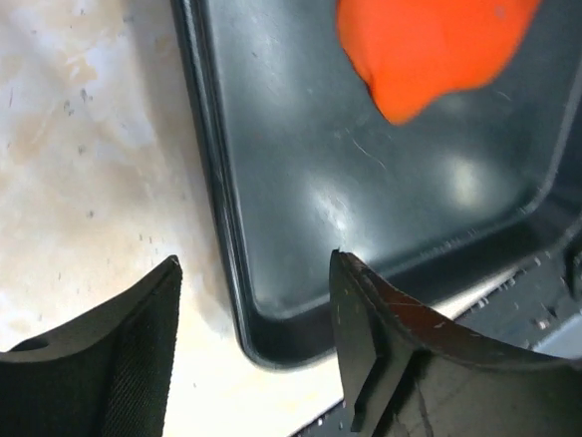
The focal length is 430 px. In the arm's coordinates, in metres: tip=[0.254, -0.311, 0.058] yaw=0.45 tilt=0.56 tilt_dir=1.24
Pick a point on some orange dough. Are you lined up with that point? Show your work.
Orange dough: at (433, 22)
Where the gripper would land: (230, 221)
Error right in the image ~ 0.095 m
Error up in the image ~ 0.072 m
Image right, in the arm's axes = (cos(yaw), sin(yaw)) = (cos(0.45), sin(0.45)) = (0.900, 0.435)
Image up, in the arm's axes = (-sin(yaw), cos(yaw)) = (-0.435, 0.900)
Move = error right * image right + error up * image up = 0.095 * (0.900, 0.435) + 0.072 * (-0.435, 0.900) = (0.054, 0.106) m
Target = tip + move = (0.254, -0.311) + (0.054, 0.106) = (0.308, -0.205) m
Length of the move = sqrt(0.054**2 + 0.106**2) = 0.119 m
Lined up (within 0.02 m)? 0.119 >= 0.02, so no
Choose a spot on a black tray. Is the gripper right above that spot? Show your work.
Black tray: at (452, 193)
Where the gripper would land: (230, 221)
Error right in the image ~ 0.139 m
Error up in the image ~ -0.020 m, ignoring height (the point only appears above the landing spot because of the viewpoint)
Image right, in the arm's axes = (cos(yaw), sin(yaw)) = (cos(0.45), sin(0.45)) = (0.900, 0.435)
Image up, in the arm's axes = (-sin(yaw), cos(yaw)) = (-0.435, 0.900)
Move = error right * image right + error up * image up = 0.139 * (0.900, 0.435) + (-0.020) * (-0.435, 0.900) = (0.134, 0.042) m
Target = tip + move = (0.254, -0.311) + (0.134, 0.042) = (0.388, -0.269) m
Length of the move = sqrt(0.134**2 + 0.042**2) = 0.140 m
Lined up (within 0.02 m)? 0.140 >= 0.02, so no
